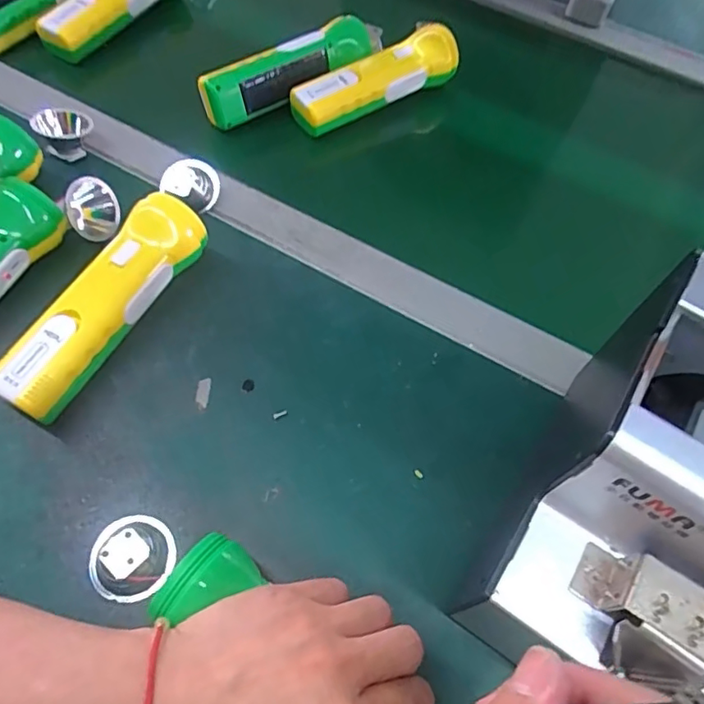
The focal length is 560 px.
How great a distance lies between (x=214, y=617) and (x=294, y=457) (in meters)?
0.114

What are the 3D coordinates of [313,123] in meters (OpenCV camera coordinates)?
(-0.033, -0.196, 0.478)

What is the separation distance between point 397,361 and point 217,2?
20.55 inches

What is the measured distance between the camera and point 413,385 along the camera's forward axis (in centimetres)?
37.4

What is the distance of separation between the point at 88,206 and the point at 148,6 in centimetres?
28.0

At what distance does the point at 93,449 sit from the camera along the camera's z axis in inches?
13.29

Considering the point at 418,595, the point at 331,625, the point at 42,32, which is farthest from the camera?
the point at 42,32

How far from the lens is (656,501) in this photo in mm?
212

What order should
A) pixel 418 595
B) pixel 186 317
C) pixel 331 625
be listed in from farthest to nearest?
pixel 186 317 > pixel 418 595 > pixel 331 625

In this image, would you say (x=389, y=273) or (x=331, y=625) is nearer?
(x=331, y=625)

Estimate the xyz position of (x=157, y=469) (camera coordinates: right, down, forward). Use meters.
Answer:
(-0.118, 0.071, 0.336)

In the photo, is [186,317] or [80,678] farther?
[186,317]

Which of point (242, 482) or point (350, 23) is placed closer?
point (242, 482)

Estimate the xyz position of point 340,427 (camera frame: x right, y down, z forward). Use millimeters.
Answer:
(-8, 48, 356)

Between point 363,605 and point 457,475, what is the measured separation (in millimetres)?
115

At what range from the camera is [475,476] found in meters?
0.349

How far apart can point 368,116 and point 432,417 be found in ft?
1.026

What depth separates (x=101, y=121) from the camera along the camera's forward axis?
47.5 cm

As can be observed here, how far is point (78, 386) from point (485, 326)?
273 millimetres

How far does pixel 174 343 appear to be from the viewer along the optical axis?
374 millimetres

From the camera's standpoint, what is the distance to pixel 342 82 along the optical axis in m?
0.490

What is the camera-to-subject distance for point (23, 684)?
0.206 metres

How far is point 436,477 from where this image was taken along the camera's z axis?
1.133 ft
